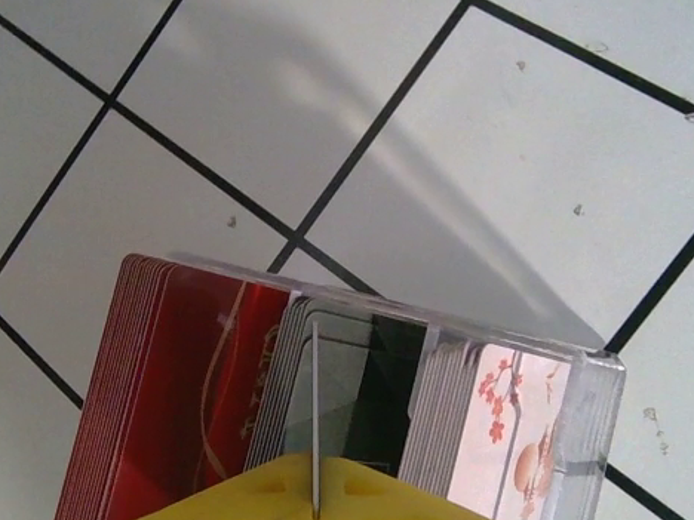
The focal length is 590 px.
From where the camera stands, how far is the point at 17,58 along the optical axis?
0.245 m

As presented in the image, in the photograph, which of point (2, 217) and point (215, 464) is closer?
point (215, 464)

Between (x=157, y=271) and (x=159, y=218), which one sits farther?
(x=159, y=218)

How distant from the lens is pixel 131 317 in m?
0.128

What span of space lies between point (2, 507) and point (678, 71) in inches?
11.06

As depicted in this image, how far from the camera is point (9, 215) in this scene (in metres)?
0.234

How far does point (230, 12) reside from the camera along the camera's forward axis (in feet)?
0.731

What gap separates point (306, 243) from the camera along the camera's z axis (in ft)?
0.663

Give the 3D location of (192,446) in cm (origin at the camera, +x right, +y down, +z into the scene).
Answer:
(-3.5, 4.3, 13.0)

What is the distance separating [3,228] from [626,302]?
23.3 cm

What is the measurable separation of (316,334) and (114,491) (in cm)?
5.6

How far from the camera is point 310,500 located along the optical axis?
2.96 inches

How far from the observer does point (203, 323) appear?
13.2 cm

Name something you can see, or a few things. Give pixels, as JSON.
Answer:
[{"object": "clear box", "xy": [586, 406]}]

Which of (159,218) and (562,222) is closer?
(562,222)

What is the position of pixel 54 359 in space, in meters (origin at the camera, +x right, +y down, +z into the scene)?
(-0.114, 0.039, 0.219)

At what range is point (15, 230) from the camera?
23.2 centimetres
